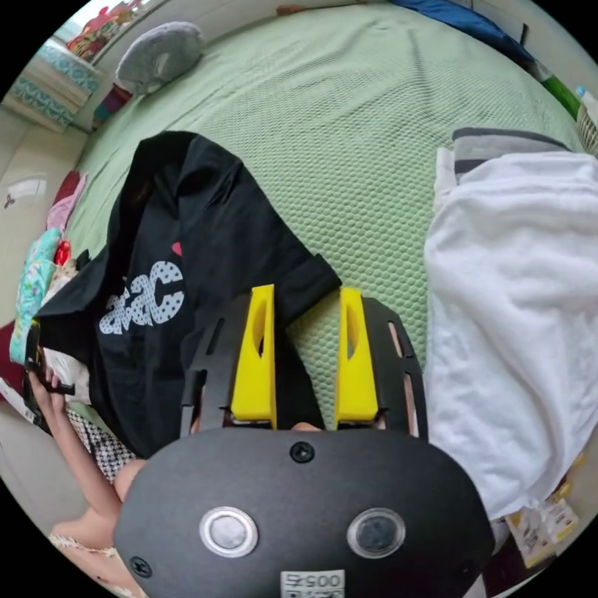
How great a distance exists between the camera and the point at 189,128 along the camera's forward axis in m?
0.267

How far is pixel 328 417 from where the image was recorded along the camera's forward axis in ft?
0.487

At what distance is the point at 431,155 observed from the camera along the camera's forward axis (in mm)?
138

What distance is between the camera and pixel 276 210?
0.184m
